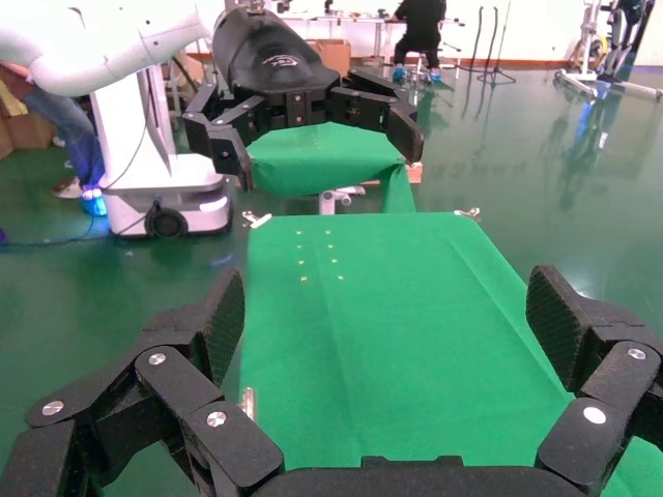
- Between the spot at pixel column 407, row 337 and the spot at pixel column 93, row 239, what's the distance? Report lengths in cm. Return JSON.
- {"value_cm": 178.3}
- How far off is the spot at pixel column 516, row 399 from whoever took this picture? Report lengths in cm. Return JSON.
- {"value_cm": 65.0}
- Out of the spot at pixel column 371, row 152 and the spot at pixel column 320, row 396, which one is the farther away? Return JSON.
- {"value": "spot at pixel column 371, row 152"}
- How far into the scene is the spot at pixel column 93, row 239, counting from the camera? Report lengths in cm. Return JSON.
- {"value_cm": 208.1}
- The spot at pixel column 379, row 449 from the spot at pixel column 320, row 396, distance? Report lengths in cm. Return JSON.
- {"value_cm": 12.3}
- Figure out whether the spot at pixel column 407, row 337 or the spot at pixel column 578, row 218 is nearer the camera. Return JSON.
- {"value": "spot at pixel column 407, row 337"}
